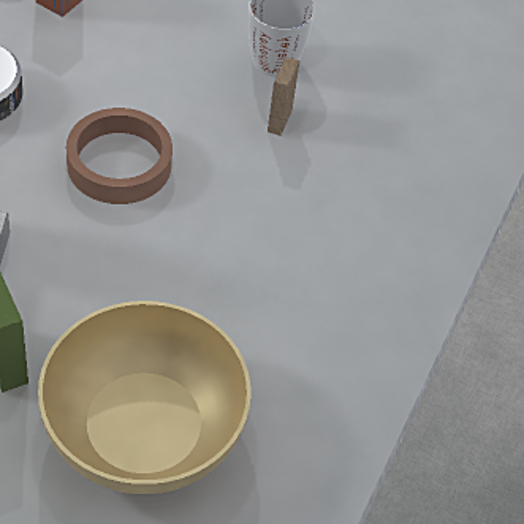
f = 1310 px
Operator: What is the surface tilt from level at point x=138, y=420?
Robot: 0 degrees
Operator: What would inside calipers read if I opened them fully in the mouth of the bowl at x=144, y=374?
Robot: 6.0 in
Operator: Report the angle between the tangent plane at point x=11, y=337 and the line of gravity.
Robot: 0 degrees
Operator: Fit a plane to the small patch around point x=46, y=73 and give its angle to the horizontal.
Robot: 0 degrees
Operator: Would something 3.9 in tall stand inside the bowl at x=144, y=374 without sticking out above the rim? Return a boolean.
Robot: false
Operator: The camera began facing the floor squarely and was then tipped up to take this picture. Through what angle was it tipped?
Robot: 37 degrees
